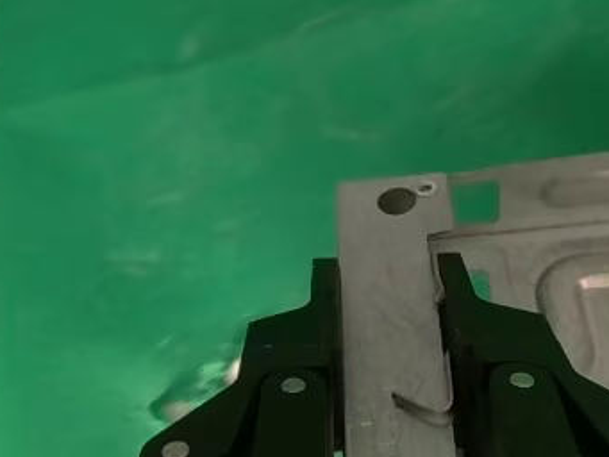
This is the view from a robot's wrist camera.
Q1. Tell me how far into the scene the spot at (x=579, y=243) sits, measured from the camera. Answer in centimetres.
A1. The depth is 18.5 centimetres.

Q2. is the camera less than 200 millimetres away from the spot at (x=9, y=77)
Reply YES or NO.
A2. NO

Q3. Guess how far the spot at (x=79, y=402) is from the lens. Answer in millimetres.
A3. I'd estimate 240 millimetres.

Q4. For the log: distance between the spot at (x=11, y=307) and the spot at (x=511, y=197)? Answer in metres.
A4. Around 0.168 metres.

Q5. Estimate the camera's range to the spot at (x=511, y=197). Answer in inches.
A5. Maybe 7.4 inches.

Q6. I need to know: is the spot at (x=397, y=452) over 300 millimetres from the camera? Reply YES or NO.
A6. NO

